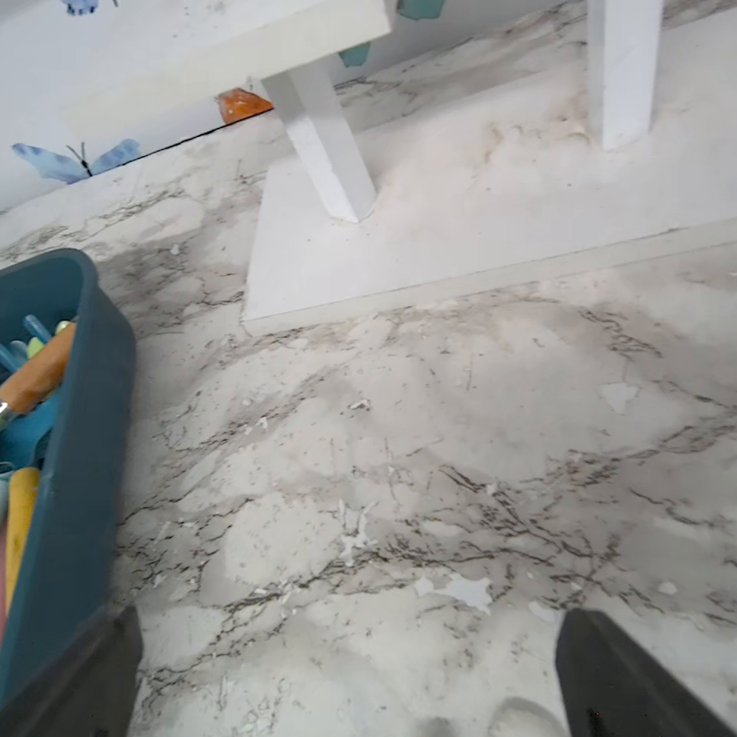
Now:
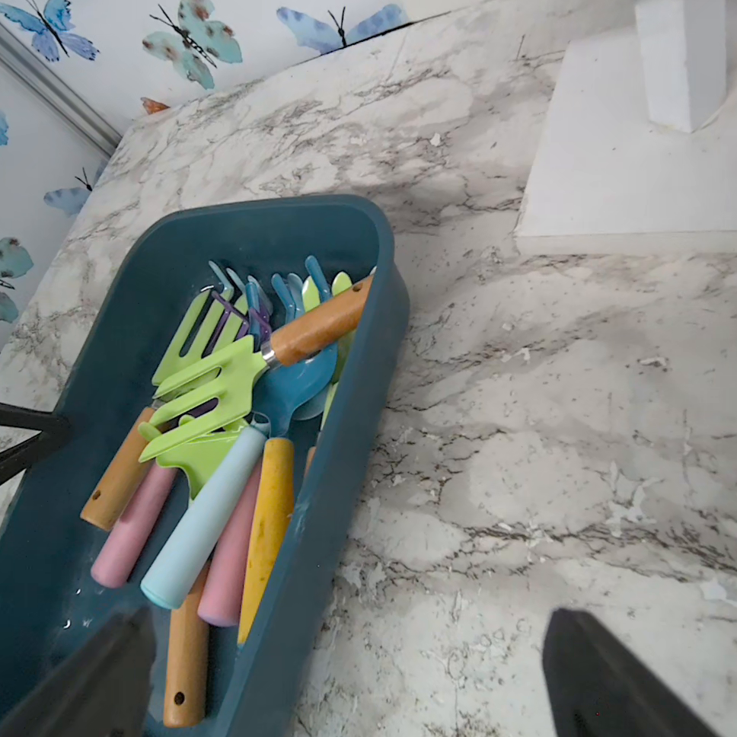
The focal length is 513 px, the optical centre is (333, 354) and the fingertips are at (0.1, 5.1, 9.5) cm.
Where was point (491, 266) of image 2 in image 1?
[229, 351]
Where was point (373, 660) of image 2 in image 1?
out of view
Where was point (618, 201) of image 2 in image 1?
[316, 279]
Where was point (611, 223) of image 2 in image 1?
[314, 297]
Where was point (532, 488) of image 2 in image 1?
[280, 545]
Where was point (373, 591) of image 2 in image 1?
[139, 712]
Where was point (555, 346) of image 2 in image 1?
[286, 410]
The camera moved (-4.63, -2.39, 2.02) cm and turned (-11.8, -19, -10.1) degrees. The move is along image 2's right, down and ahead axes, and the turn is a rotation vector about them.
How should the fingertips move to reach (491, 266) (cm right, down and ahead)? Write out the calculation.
In image 1: (229, 351)
Lens distortion: small
Without the rotation = (229, 351) rotated by (11.8, 19, 10.1) degrees = (412, 240)
Shift in x = 412 - 491 = -79 px
Pixels from centre = 412 - 333 = 79 px
Depth = (focal length * move right - pixels from centre * move ahead) / shift = (513 * (-4.63) - 79 * 2.02) / (-79) = (-2375.19 - 159.58) / (-79) = -2534.77 / (-79) = 32.1 cm
Right of the camera ~ 9.9 cm
Down from the camera ~ -5.2 cm
Offset = (right, down, depth) - fingertips = (9.9, -5.2, 32.1) - (0.1, 5.1, 9.5) = (9.8, -10.3, 22.6) cm
Would closing now pinch that exact spot? no
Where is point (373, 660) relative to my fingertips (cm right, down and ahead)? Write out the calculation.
In image 1: out of view, so can't triangulate
Depth ~ 25.5 cm
Right of the camera ~ 2.0 cm
Down from the camera ~ 14.2 cm
Offset = (right, down, depth) - fingertips = (2.0, 14.2, 25.5) - (0.1, 5.1, 9.5) = (1.9, 9.1, 16.0) cm
Would closing now pinch that exact spot? no
